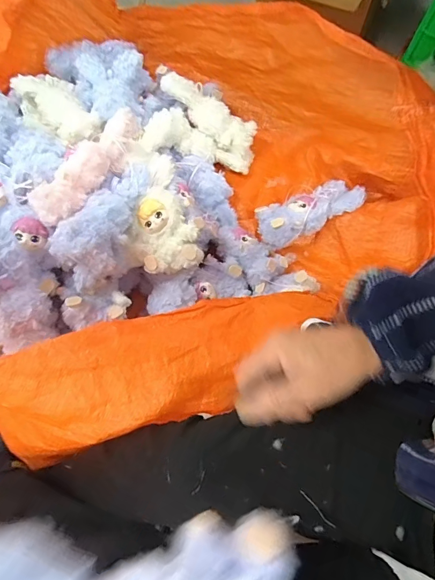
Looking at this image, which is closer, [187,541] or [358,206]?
[187,541]

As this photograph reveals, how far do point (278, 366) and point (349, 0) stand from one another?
3.143 feet

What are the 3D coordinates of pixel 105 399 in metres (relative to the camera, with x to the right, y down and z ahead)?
(-0.123, 0.120, 0.413)

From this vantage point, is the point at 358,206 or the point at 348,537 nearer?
the point at 348,537

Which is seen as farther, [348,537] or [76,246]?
[76,246]

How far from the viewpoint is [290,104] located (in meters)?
0.874

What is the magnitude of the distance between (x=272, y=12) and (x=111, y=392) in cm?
79.0

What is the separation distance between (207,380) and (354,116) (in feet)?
2.078

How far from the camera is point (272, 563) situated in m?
0.247

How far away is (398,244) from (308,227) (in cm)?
17.9

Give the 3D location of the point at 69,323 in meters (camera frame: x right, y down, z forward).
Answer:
(-0.241, 0.055, 0.618)

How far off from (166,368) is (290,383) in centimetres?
17.2

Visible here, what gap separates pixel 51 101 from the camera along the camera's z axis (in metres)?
0.735

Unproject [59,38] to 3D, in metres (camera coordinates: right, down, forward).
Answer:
(-0.385, -0.611, 0.928)

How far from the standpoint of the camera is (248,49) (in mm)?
865

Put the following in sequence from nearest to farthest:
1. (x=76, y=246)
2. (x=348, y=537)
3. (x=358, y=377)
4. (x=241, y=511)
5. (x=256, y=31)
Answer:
1. (x=358, y=377)
2. (x=241, y=511)
3. (x=348, y=537)
4. (x=76, y=246)
5. (x=256, y=31)

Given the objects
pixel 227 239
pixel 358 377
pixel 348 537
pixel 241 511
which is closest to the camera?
pixel 358 377

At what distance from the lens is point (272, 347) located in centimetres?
29.4

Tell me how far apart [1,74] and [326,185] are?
789mm

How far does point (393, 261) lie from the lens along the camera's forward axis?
0.775 m

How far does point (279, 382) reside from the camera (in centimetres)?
28.5

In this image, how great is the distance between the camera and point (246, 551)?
0.248 meters

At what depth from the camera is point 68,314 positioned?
60.7cm
